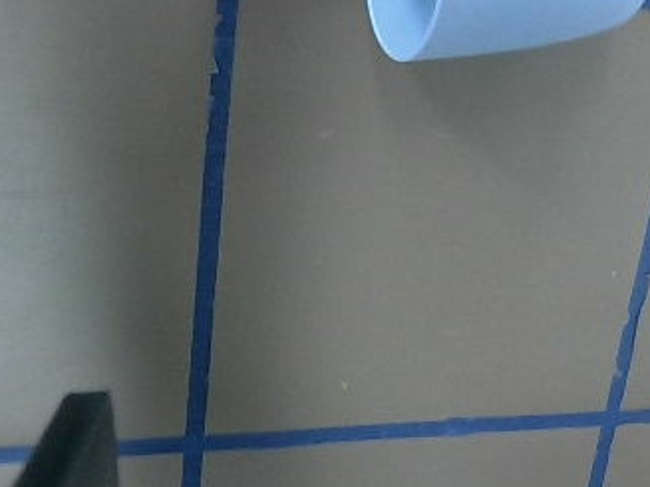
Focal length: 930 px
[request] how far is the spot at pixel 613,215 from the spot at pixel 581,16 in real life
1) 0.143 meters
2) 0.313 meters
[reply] 1)
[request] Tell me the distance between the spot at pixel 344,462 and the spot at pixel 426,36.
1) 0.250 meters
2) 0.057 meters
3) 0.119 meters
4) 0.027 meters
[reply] 1)
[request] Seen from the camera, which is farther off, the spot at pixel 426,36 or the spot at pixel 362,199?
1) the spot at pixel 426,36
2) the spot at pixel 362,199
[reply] 2)
